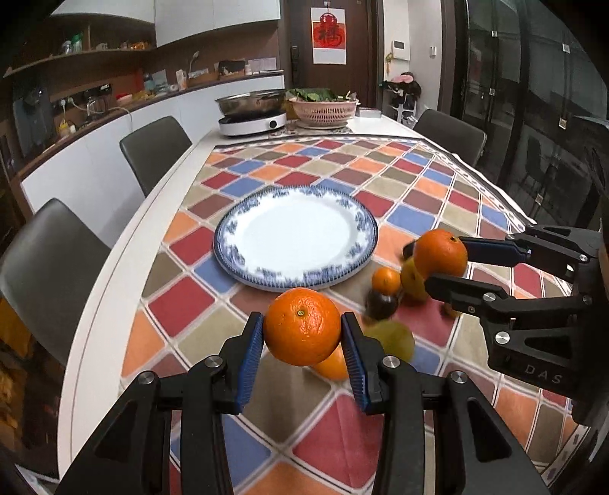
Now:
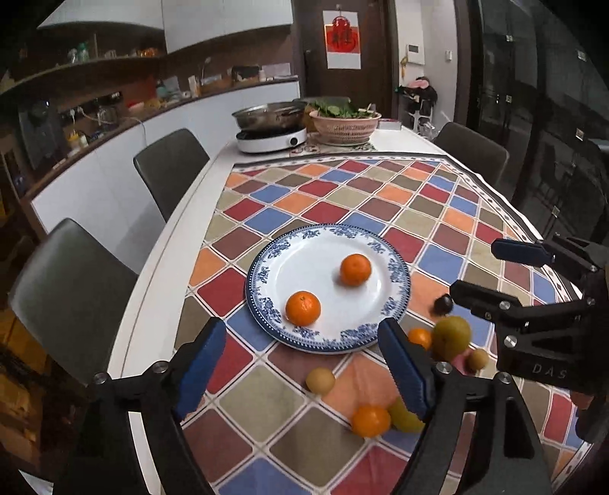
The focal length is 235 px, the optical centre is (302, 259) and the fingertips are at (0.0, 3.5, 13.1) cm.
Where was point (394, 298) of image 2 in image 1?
[360, 244]
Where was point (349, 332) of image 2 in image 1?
[312, 272]
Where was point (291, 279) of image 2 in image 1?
[258, 231]
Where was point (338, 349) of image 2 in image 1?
[300, 286]
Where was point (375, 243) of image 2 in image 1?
[343, 200]
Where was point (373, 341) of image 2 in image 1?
[336, 280]
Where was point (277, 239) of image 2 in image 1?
[248, 199]
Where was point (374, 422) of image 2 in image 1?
[340, 367]
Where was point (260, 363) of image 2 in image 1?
[221, 305]
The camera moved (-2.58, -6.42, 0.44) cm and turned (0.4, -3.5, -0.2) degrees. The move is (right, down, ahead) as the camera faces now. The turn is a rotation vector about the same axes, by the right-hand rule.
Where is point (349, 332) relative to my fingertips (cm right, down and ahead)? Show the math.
Match in image 1: (312, 272)
Lens distortion: too large to triangulate
Depth by eye ≈ 24.6 cm
Right of the camera ≈ 5.2 cm
Down from the camera ≈ 8.1 cm
From the fingertips = (right, down, depth) - fingertips = (5.2, 8.1, 24.6) - (0.0, 3.5, 13.1) = (5.2, 4.6, 11.5) cm
Is that point where the fingertips would close? no
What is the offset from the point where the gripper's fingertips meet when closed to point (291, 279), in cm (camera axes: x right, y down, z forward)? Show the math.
Match in image 1: (258, 231)
Lens distortion: small
Without the rotation = (258, 231) rotated by (-0.4, 3.5, 0.2) degrees = (273, 233)
Disparity in y = 233 - 279 = -46 px
Pixels from centre = 233 - 259 = -26 px
Depth = (focal length · move down - pixels from centre · move ahead) / disparity = (235 · (-6.42) - (-26) · 0.44) / (-46) = (-1508.7 - (-11.44)) / (-46) = -1497.26 / (-46) = 32.5 cm
Right of the camera = (x - centre x) · depth / focal length = (291 - 302) · 32.5 / 235 = -1.5 cm
Down from the camera = (y - centre y) · depth / focal length = (279 - 259) · 32.5 / 235 = 2.8 cm
From the fingertips = (right, down, depth) - fingertips = (-1.5, 2.8, 32.5) - (0.0, 3.5, 13.1) = (-1.5, -0.7, 19.4) cm
Is that point where the fingertips would close? no
